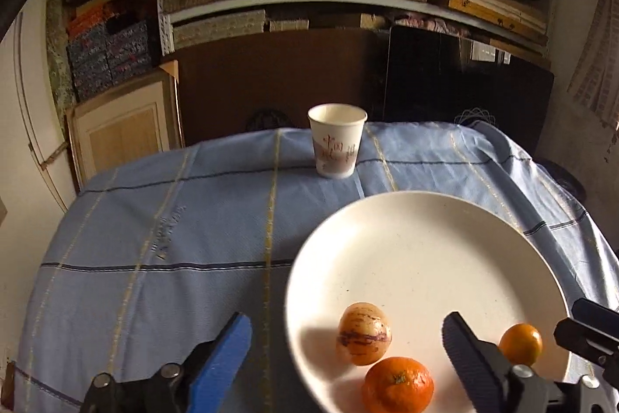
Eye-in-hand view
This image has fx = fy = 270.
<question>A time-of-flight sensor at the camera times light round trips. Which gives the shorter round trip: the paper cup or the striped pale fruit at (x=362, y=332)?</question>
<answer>the striped pale fruit</answer>
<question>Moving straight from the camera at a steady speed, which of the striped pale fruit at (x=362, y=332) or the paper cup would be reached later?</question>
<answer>the paper cup</answer>
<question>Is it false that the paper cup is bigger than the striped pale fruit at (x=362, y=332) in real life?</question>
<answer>no</answer>
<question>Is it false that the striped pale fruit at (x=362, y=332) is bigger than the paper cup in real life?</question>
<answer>yes</answer>
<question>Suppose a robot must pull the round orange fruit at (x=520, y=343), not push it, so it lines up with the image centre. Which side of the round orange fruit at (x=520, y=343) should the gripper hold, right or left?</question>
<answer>left</answer>
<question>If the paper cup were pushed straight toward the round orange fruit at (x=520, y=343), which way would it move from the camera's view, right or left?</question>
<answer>right</answer>
